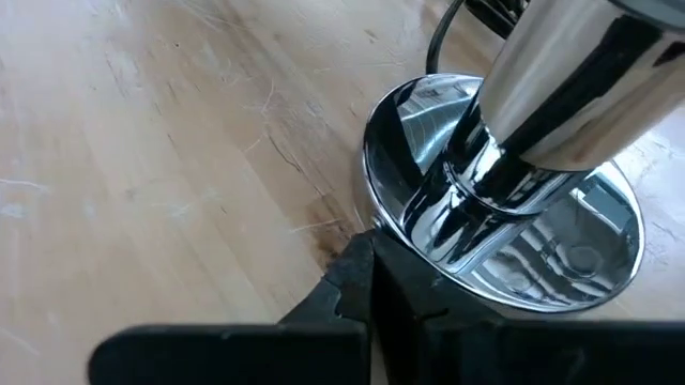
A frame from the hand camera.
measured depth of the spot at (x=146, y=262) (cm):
11.2
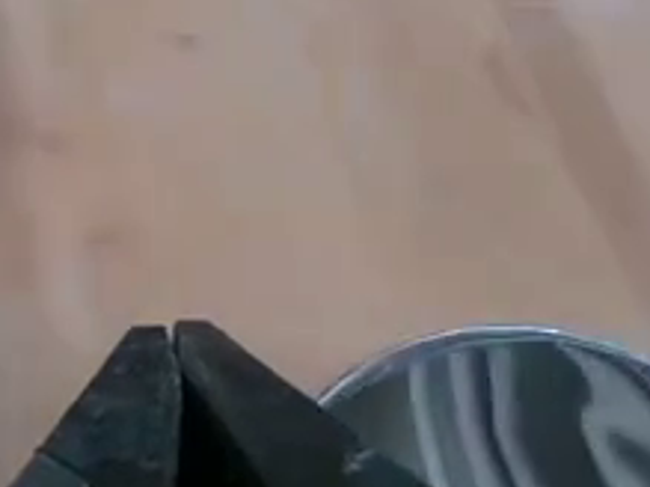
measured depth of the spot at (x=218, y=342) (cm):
10.0
